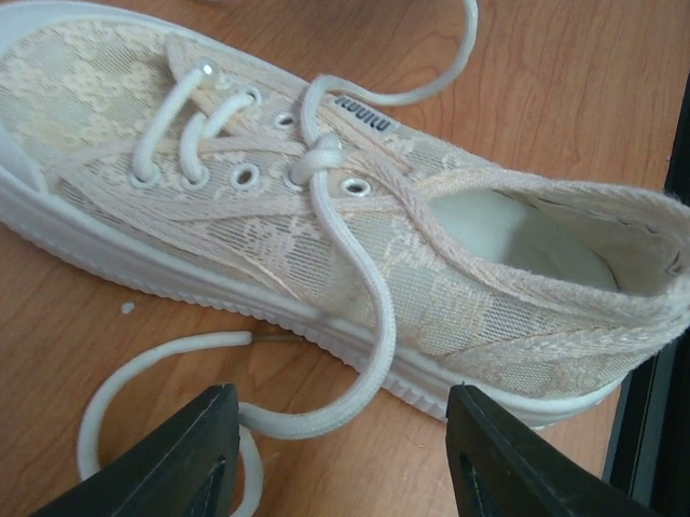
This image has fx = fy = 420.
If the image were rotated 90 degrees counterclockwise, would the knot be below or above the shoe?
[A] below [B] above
B
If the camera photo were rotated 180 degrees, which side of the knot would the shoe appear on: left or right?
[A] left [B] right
B
